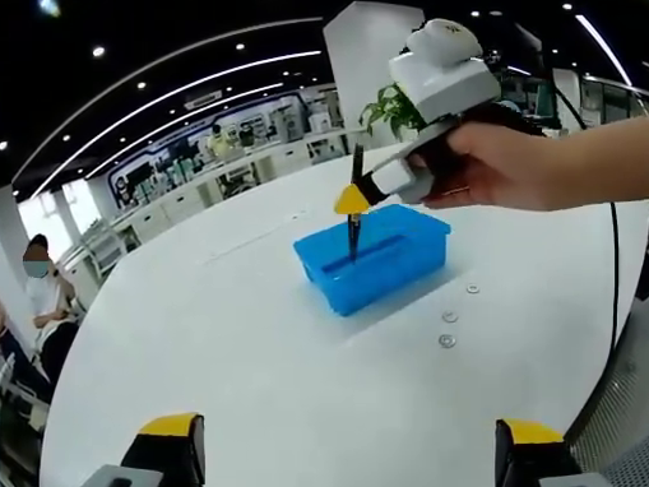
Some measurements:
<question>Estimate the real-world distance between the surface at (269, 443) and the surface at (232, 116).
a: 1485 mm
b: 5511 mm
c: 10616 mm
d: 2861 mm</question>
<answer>b: 5511 mm</answer>
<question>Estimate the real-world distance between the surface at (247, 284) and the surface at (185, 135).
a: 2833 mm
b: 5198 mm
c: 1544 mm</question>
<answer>b: 5198 mm</answer>
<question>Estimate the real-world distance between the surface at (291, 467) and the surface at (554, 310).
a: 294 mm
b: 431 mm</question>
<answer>a: 294 mm</answer>
